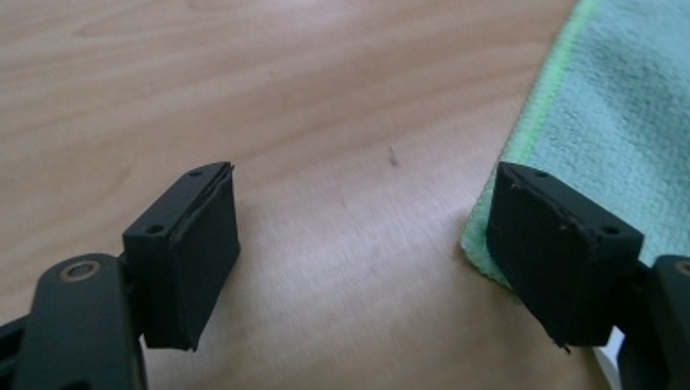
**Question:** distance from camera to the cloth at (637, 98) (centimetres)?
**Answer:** Approximately 12.9 centimetres.

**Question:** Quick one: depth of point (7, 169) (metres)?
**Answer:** The camera is 0.113 metres from point (7, 169).

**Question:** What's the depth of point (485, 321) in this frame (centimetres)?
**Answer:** 10.0 centimetres.

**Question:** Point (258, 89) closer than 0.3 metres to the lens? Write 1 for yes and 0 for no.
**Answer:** 1

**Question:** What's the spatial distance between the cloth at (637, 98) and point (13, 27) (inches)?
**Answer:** approx 8.6 inches

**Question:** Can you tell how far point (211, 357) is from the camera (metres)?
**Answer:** Approximately 0.094 metres.

